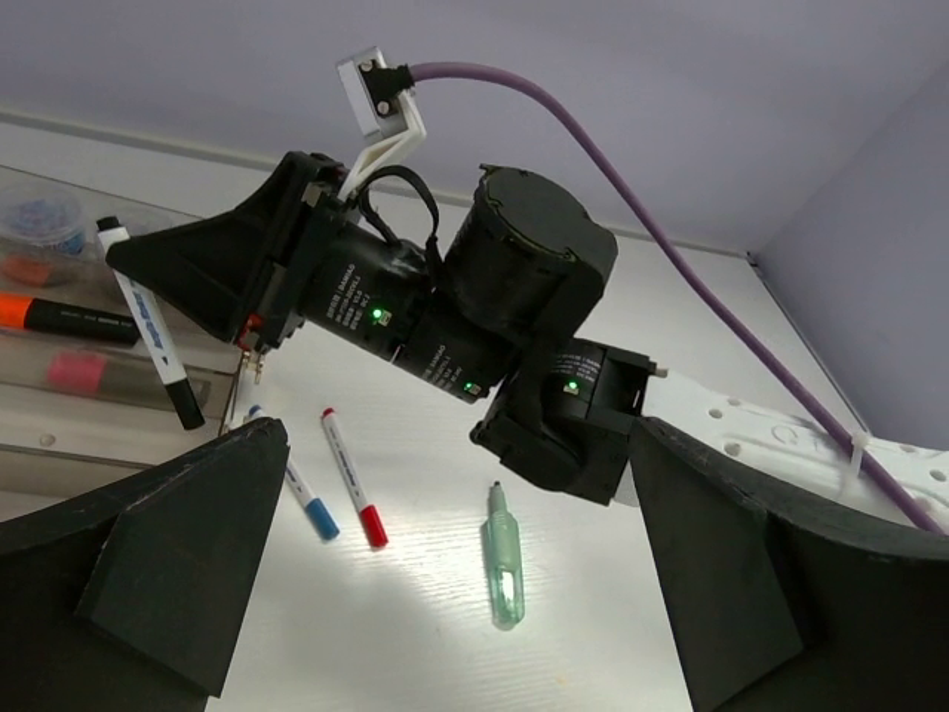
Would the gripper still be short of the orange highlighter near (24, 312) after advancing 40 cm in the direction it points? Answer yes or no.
no
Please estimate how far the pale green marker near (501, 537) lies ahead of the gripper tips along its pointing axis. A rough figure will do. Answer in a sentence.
In the pointing direction, the distance still to close between the jaws and the pale green marker near (501, 537) is 11 cm.
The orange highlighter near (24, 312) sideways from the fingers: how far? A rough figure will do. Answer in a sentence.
With respect to the gripper tips, the lateral displacement of the orange highlighter near (24, 312) is 33 cm left.
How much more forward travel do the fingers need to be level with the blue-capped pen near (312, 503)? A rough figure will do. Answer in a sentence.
Counting only the direction the gripper points, the blue-capped pen near (312, 503) is ahead of the jaw tips by 11 cm.
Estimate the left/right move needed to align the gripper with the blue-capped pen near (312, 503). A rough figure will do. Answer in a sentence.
Measured sideways from the fingers, the position of the blue-capped pen near (312, 503) is 12 cm left.
